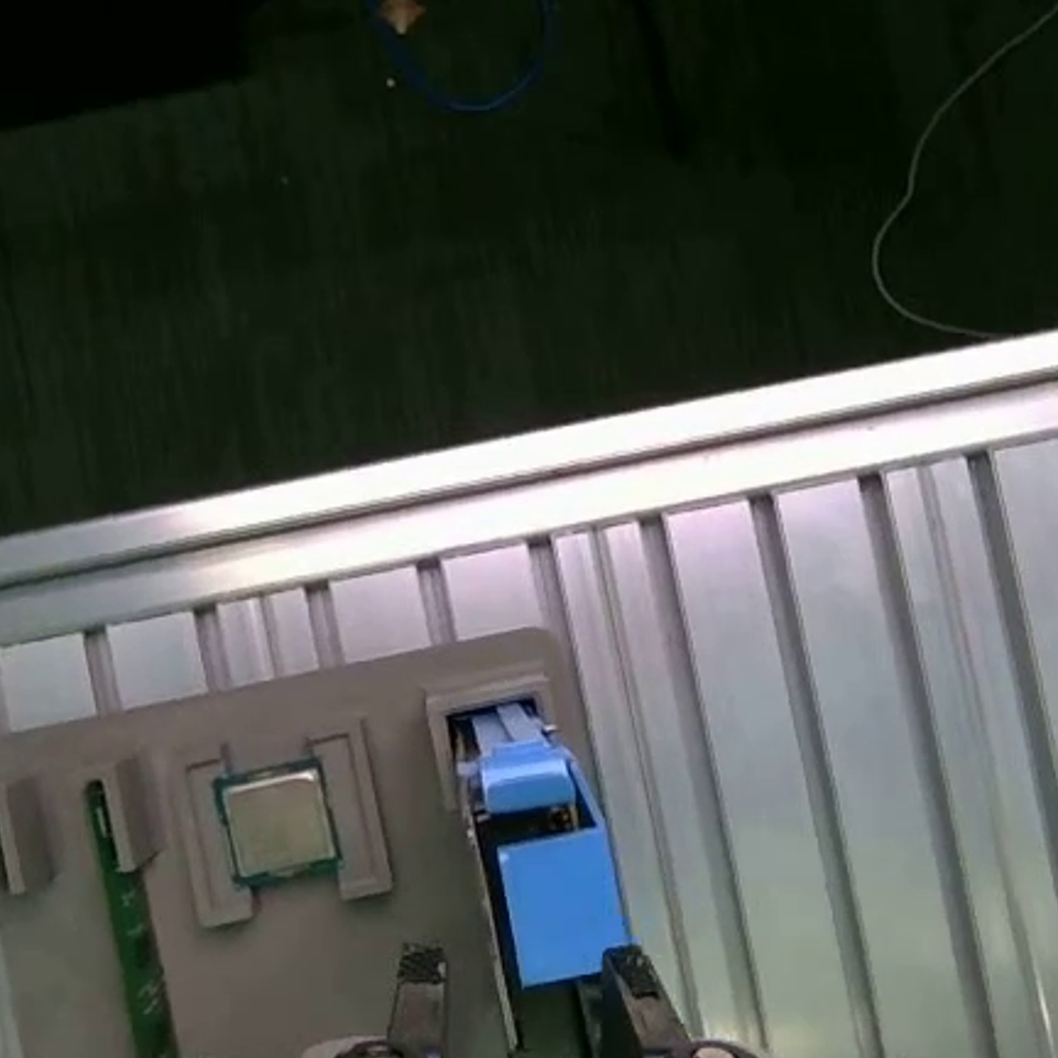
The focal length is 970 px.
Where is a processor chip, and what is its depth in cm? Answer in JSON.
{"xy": [273, 809], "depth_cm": 31.4}
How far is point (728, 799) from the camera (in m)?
0.336
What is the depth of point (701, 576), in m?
0.339
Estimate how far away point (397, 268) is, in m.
1.166
